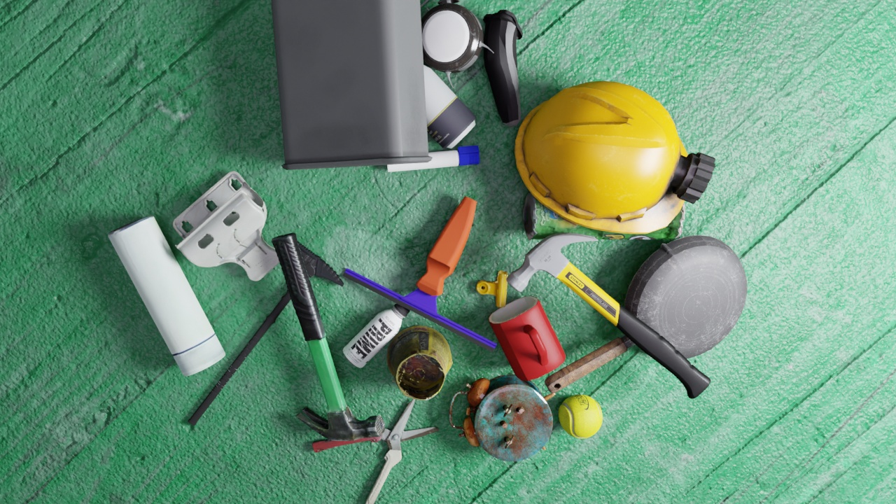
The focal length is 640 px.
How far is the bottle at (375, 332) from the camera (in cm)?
96.0
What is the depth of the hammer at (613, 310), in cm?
91.1
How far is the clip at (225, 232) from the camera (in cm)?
90.8
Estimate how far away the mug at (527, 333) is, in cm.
93.7
